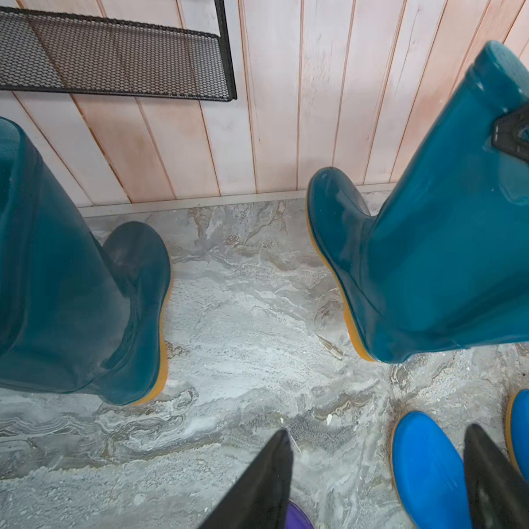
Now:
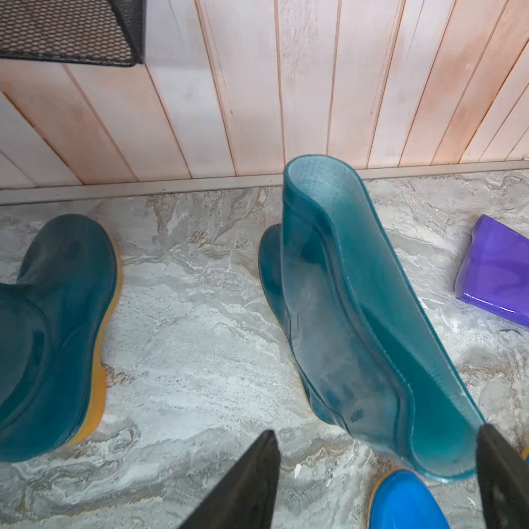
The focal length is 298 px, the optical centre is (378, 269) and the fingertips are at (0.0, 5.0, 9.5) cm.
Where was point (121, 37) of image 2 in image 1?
[218, 83]
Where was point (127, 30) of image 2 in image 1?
[226, 75]
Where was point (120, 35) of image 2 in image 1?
[217, 82]
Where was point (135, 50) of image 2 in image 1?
[230, 89]
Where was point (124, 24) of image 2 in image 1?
[225, 70]
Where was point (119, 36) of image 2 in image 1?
[217, 82]
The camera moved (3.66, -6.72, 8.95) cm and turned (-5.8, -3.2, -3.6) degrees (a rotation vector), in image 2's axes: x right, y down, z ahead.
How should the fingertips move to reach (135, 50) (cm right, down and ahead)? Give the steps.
In image 1: (230, 89)
Lens distortion: small
With the camera's turn undone = (230, 89) rotated by (5.8, 3.2, 3.6) degrees = (254, 41)
Shift in x = 254 - 135 = 119 px
Pixels from centre = 254 - 378 = -124 px
Depth = (focal length * move right - pixels from centre * move ahead) / shift = (298 * 3.66 - (-124) * 8.95) / 119 = (1090.68 - (-1109.8)) / 119 = 2200.48 / 119 = 18.5 cm
Right of the camera ~ -15.1 cm
Down from the camera ~ -12.8 cm
From the fingertips = (right, down, depth) - fingertips = (-15.1, -12.8, 18.5) - (0.0, 5.0, 9.5) = (-15.1, -17.8, 9.0) cm
Between the fingers? no
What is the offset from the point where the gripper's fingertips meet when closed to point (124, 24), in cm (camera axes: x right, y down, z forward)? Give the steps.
In image 1: (225, 70)
Lens distortion: small
With the camera's turn undone = (225, 70) rotated by (5.8, 3.2, 3.6) degrees = (249, 20)
Shift in x = 249 - 124 = 125 px
Pixels from centre = 249 - 378 = -129 px
Depth = (focal length * move right - pixels from centre * move ahead) / shift = (298 * 3.66 - (-129) * 8.95) / 125 = (1090.68 - (-1154.55)) / 125 = 2245.23 / 125 = 18.0 cm
Right of the camera ~ -15.3 cm
Down from the camera ~ -14.0 cm
From the fingertips = (right, down, depth) - fingertips = (-15.3, -14.0, 18.0) - (0.0, 5.0, 9.5) = (-15.3, -19.0, 8.5) cm
Between the fingers? no
